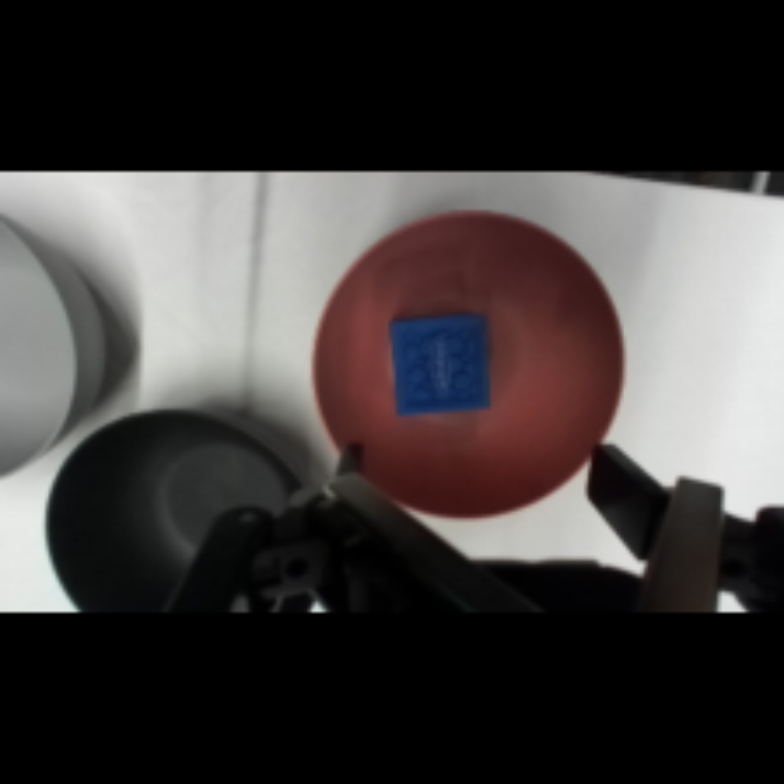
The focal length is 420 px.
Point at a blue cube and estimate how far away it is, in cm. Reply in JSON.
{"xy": [442, 365], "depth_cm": 26.6}
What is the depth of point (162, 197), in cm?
27.8
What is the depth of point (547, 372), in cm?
28.2
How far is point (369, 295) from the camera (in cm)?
26.1
